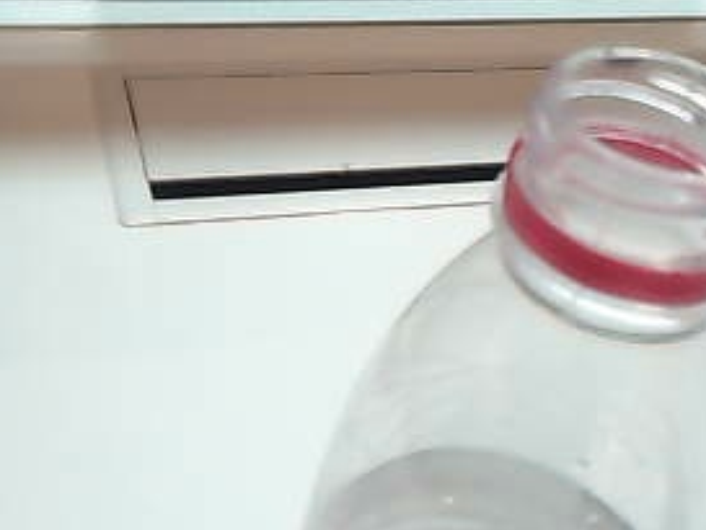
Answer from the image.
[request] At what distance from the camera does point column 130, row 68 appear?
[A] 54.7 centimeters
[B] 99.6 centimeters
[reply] [A] 54.7 centimeters
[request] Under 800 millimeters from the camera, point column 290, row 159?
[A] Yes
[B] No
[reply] [A] Yes
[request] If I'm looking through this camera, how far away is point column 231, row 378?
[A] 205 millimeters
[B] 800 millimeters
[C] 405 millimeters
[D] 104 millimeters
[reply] [C] 405 millimeters
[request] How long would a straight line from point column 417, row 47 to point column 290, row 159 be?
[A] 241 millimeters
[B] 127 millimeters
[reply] [B] 127 millimeters
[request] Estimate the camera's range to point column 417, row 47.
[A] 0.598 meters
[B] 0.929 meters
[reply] [A] 0.598 meters
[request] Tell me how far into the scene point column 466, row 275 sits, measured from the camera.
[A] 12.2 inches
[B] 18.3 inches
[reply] [B] 18.3 inches
